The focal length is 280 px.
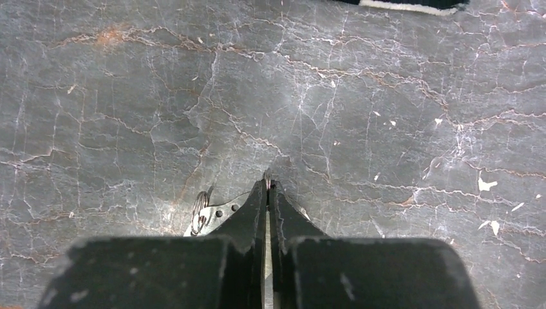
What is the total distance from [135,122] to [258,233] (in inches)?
4.50

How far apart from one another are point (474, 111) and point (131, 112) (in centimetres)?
19.6

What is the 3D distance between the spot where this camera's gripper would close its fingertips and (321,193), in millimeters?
32

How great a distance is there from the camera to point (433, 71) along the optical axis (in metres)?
0.16

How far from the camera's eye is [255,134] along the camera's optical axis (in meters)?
0.16

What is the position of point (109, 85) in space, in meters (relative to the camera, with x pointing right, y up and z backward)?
(-0.092, 0.040, -0.157)

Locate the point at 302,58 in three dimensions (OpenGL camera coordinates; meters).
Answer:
(0.018, 0.055, -0.157)

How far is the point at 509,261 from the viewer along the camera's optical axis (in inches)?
6.30

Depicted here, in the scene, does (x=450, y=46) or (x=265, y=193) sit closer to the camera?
(x=265, y=193)

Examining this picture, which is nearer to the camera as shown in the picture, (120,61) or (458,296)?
(458,296)

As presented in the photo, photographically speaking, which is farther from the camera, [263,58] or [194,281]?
[263,58]

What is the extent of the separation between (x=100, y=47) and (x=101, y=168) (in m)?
0.07

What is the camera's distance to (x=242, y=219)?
3.57 inches

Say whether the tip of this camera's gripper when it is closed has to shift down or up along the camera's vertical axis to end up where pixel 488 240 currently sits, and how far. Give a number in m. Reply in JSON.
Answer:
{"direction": "down", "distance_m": 0.033}

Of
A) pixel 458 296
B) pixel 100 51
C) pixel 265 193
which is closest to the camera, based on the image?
pixel 458 296

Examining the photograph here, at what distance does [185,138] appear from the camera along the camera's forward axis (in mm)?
158

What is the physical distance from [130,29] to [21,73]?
6.7 centimetres

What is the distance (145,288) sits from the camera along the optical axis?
3.0 centimetres

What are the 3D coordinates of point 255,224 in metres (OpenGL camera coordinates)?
(-0.005, -0.022, -0.087)

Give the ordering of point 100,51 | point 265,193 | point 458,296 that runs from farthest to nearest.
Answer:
1. point 100,51
2. point 265,193
3. point 458,296

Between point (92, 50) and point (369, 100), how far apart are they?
16.0 cm

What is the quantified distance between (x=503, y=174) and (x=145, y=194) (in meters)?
0.21

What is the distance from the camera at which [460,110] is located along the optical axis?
15.8cm

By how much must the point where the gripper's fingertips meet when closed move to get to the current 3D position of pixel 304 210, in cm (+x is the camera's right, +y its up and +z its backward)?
(2.1, -1.4, -0.9)

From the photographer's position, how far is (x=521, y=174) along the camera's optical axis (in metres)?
0.16

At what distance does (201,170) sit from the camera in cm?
15.8

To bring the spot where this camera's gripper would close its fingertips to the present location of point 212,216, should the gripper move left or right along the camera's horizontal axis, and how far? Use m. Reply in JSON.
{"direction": "left", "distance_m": 0.032}
